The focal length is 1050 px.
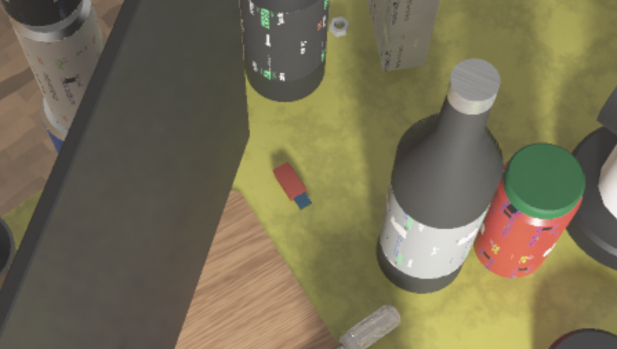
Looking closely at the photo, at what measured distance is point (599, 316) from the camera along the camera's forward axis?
0.903m

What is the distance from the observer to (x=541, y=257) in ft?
2.867

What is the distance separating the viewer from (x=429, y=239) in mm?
793

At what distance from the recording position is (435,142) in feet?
2.327

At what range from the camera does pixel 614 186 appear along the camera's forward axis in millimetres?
878

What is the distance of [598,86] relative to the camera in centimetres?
99.5

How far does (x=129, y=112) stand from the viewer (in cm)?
49.8

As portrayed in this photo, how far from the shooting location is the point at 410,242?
0.812 m

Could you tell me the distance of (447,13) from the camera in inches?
40.45
